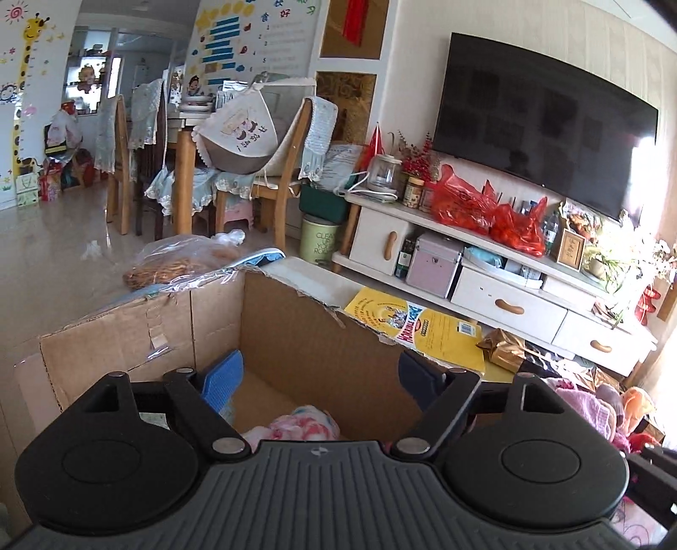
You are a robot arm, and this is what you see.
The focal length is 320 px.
Operator: pixel (439,171) or the cardboard box at pixel (296,338) nearer to camera
Tell me briefly.
Robot: The closer one is the cardboard box at pixel (296,338).
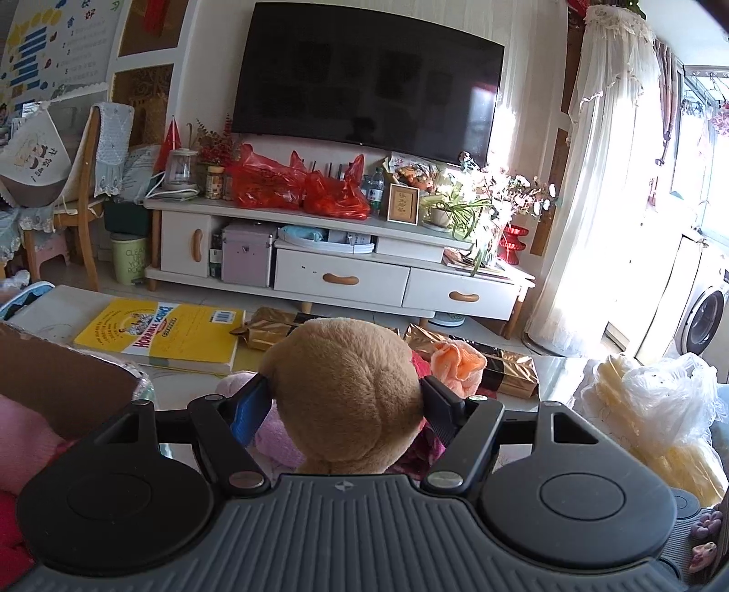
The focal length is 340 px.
Operator: the plush bear at pixel (346,391) or pixel (244,35) nearer to camera
Tell me briefly.
Robot: The closer one is the plush bear at pixel (346,391).
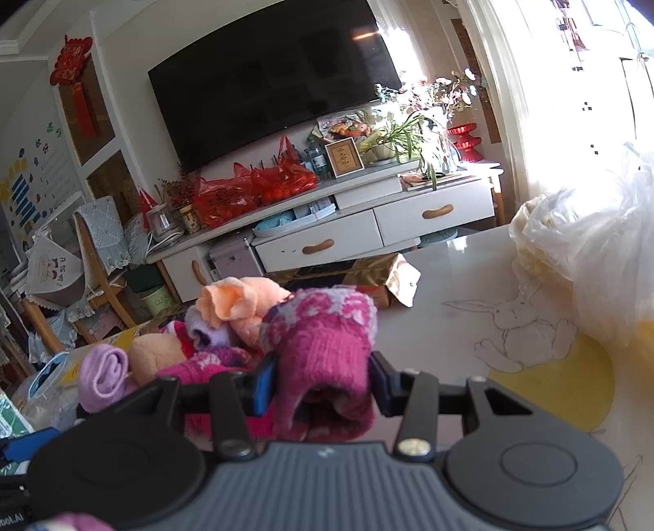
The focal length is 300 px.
Operator: the magenta patterned sock roll at pixel (323,360) or the table at pixel (450,277) nearer to camera
Tell me briefly.
Robot: The closer one is the magenta patterned sock roll.
